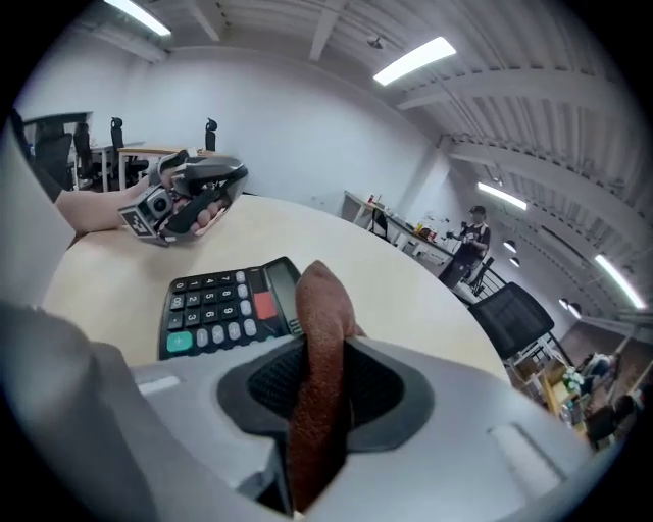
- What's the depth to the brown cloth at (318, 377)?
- 83 millimeters
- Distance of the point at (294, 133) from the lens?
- 2276 millimeters
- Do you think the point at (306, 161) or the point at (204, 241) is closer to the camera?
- The point at (204, 241)
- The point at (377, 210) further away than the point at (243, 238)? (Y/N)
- Y
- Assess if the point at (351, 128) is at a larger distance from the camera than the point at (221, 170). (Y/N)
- Y
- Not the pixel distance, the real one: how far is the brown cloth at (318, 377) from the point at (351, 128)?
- 3484 millimeters
